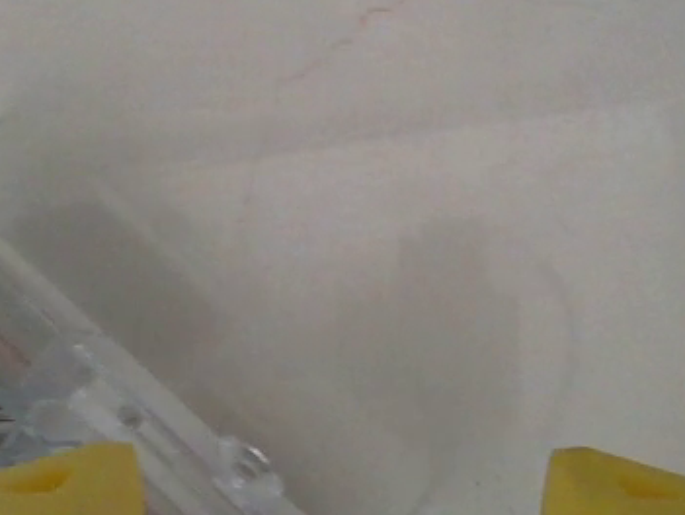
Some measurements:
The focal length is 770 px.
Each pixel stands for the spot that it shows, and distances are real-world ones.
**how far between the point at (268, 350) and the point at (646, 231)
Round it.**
Roughly 13 cm in a straight line.

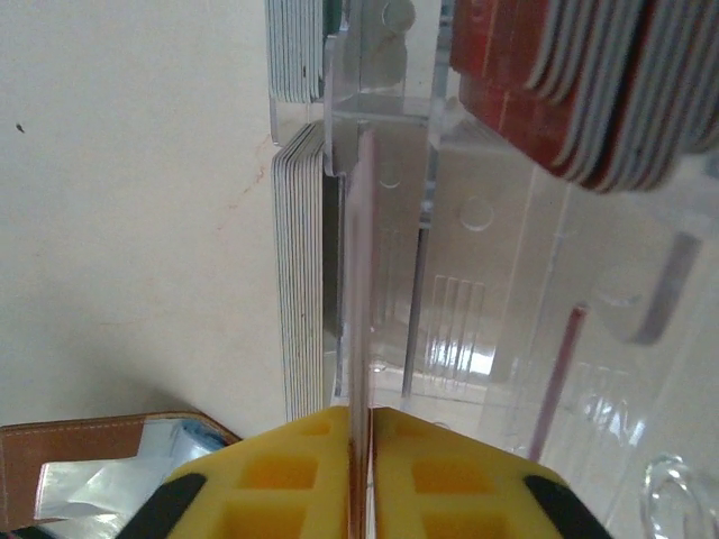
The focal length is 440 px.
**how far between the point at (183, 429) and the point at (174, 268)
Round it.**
Roughly 9 cm in a straight line.

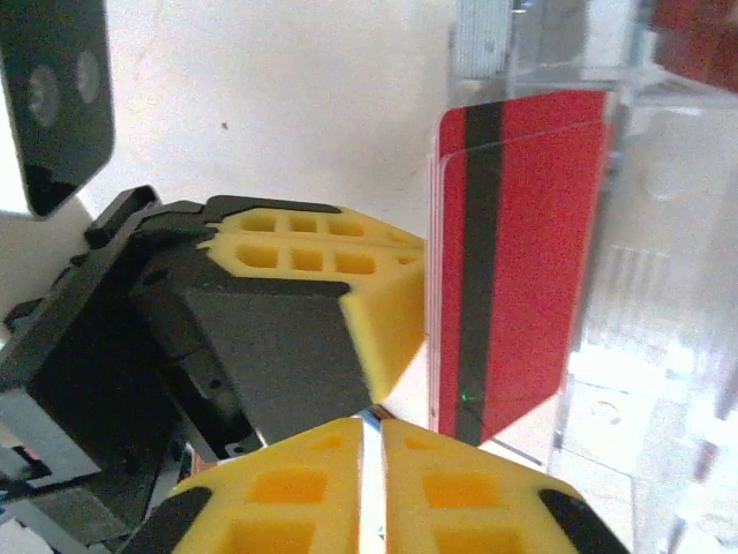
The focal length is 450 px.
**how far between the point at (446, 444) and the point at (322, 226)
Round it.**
Roughly 7 cm in a straight line.

